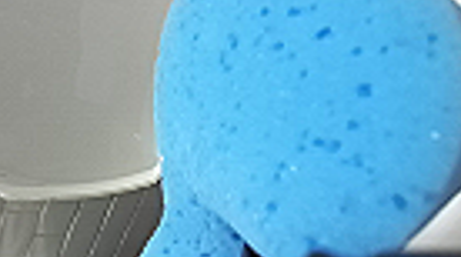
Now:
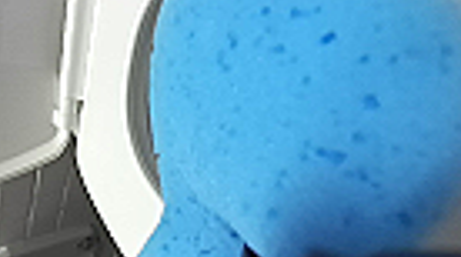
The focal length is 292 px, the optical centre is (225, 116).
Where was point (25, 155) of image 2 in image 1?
[129, 179]
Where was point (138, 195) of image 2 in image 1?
hidden
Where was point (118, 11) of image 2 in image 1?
hidden
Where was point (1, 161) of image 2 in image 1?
[112, 181]
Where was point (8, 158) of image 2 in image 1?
[117, 179]
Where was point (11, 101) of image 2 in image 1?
[131, 135]
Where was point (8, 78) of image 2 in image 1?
[134, 117]
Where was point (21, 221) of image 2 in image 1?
[83, 254]
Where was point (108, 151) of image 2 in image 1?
hidden
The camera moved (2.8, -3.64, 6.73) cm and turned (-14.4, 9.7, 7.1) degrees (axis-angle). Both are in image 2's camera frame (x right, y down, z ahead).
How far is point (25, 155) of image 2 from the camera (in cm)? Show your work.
Match in image 1: (129, 179)
Lens distortion: small
Without the rotation = (129, 179) rotated by (14.4, -9.7, -7.1) degrees = (79, 121)
Parallax in x = 79 − 25 = 54 px
Pixels from centre = 79 − 225 = -146 px
Depth = (focal length × move right − pixels from centre × move ahead) ÷ parallax = (292 × 2.8 − (-146) × 6.73) ÷ 54 = (817.6 − (-982.58)) ÷ 54 = 1800.18 ÷ 54 = 33.3 cm
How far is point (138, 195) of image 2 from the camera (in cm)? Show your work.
Match in image 1: hidden, so can't triangulate
Depth ≈ 28.1 cm
